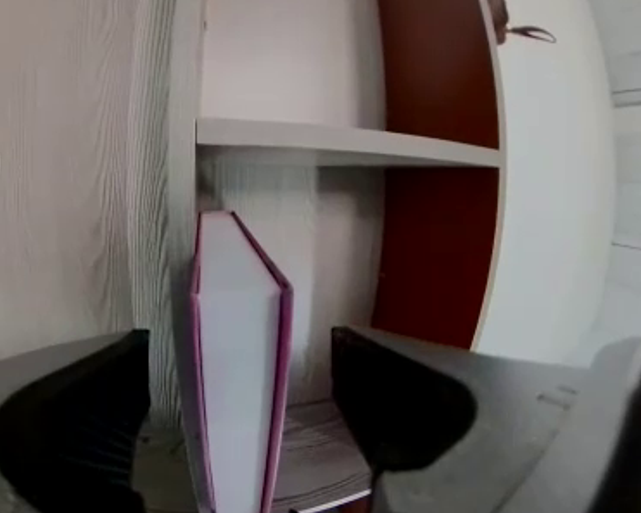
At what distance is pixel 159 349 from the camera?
22.4 cm

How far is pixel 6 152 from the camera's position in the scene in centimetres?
11.1

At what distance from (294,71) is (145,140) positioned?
15.6 centimetres

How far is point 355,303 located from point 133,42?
350 mm

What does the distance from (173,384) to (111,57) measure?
331mm

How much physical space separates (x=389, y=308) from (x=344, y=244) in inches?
3.52

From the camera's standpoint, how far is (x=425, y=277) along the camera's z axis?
0.836 ft

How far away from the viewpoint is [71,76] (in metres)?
0.12

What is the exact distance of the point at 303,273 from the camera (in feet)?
0.89

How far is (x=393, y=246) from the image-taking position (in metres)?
0.29

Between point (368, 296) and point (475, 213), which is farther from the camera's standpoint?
point (368, 296)

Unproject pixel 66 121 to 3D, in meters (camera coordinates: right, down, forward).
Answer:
(-0.212, -0.110, 0.133)

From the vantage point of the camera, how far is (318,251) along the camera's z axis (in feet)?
0.89

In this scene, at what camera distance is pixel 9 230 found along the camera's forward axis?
132 millimetres

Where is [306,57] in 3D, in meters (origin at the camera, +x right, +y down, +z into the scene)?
(-0.003, -0.192, 0.212)

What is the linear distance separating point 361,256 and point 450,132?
0.493 feet

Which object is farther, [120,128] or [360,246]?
[360,246]

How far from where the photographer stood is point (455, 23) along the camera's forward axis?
0.554ft

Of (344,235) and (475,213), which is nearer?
(475,213)

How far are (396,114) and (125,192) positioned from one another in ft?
0.91

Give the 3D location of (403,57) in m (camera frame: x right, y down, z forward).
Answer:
(0.097, -0.196, 0.226)
